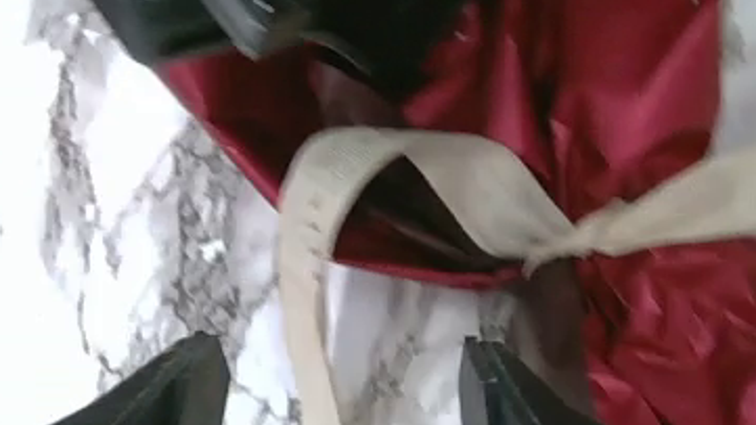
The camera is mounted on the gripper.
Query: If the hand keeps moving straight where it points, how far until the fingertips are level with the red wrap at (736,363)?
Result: Measured along the approach axis, the fingertips are short of the red wrap by 1.6 centimetres.
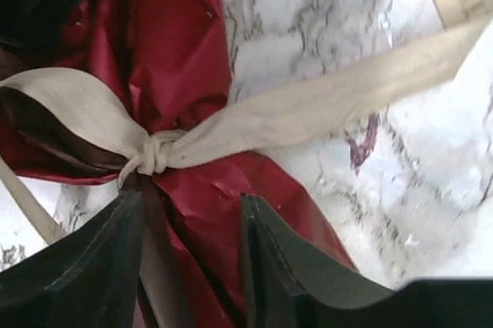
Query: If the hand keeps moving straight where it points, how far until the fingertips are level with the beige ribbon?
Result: Measured along the approach axis, the fingertips are short of the beige ribbon by 4.5 centimetres.
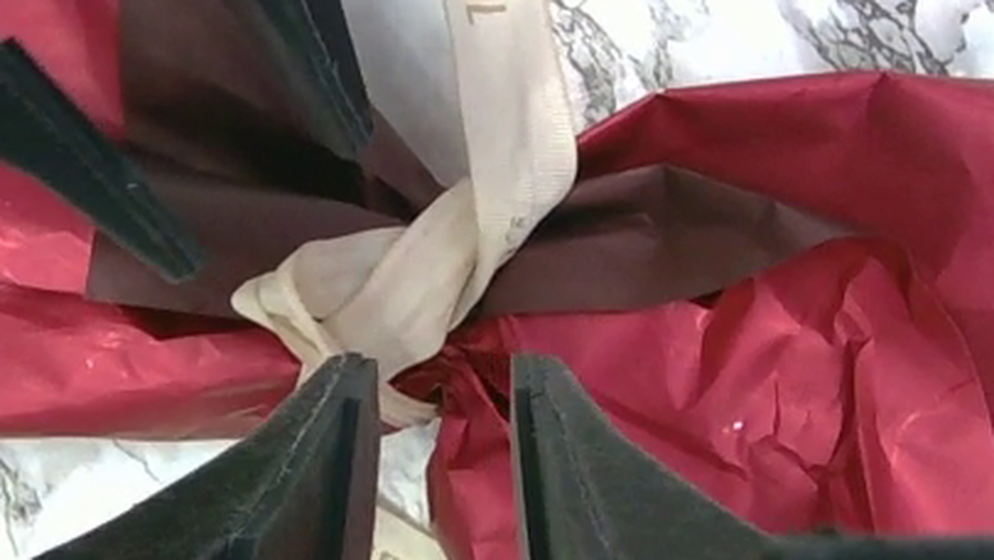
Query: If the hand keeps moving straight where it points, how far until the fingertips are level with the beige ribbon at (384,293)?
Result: Measured along the approach axis, the fingertips are short of the beige ribbon at (384,293) by 4.0 centimetres.
